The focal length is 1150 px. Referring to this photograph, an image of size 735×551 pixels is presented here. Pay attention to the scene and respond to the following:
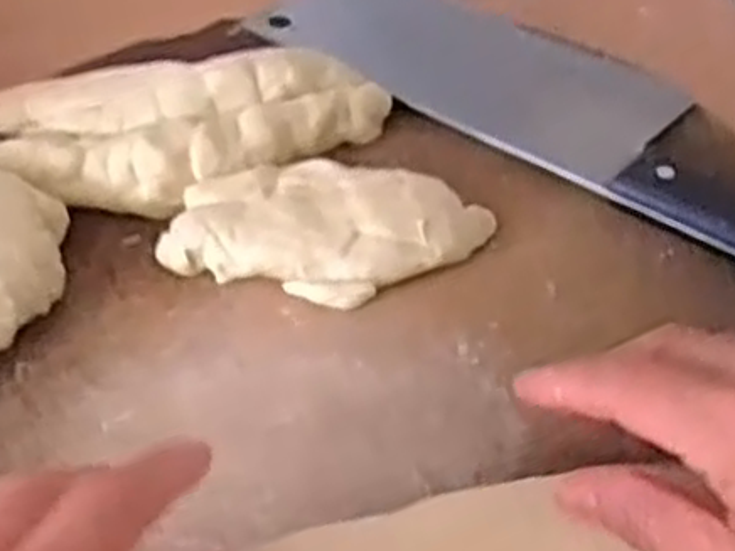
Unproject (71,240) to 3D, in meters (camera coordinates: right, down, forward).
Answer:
(-0.108, -0.012, 0.442)

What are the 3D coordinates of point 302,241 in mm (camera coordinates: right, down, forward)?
(-22, -11, 405)

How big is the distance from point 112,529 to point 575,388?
123 mm

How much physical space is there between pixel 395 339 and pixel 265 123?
10.4 cm

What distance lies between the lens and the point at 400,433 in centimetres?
36.8

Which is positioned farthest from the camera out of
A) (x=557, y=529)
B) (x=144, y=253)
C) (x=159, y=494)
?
(x=144, y=253)

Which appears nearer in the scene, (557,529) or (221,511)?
(557,529)

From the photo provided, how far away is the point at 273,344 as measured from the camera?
39.7 centimetres

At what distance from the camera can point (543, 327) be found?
0.40 meters

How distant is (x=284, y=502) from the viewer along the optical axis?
0.35 m

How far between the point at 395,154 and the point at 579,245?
8.6 centimetres

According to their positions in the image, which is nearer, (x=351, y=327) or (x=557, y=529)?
(x=557, y=529)

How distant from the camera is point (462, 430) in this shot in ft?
1.20

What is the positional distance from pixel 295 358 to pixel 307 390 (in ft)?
0.05

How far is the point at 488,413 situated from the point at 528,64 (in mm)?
206

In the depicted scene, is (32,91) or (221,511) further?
(32,91)

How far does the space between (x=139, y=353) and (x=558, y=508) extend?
6.37 inches

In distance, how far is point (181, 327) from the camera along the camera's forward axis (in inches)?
15.99

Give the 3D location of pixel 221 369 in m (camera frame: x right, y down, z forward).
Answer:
(-0.048, 0.032, 0.392)

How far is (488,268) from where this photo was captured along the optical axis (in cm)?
41.6

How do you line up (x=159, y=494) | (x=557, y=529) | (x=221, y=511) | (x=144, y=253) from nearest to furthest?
(x=159, y=494) → (x=557, y=529) → (x=221, y=511) → (x=144, y=253)

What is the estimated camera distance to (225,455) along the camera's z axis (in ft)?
1.20

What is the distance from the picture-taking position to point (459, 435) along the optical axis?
36.5cm
